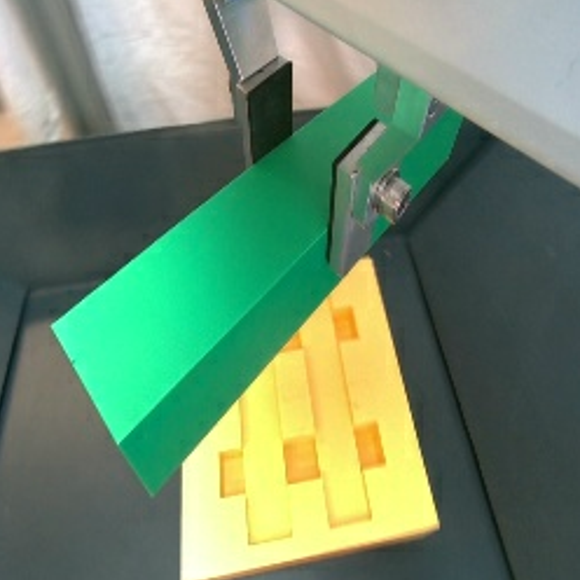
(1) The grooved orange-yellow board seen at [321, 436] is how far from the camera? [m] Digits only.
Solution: 0.368
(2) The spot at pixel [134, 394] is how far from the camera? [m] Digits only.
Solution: 0.104
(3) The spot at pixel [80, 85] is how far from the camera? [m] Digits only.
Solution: 0.457
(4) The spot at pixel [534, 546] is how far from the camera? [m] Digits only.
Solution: 0.341
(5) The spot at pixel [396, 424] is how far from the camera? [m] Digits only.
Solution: 0.363
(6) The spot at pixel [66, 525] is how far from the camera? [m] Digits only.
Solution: 0.371
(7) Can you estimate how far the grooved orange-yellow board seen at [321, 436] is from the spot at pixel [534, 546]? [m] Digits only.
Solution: 0.210
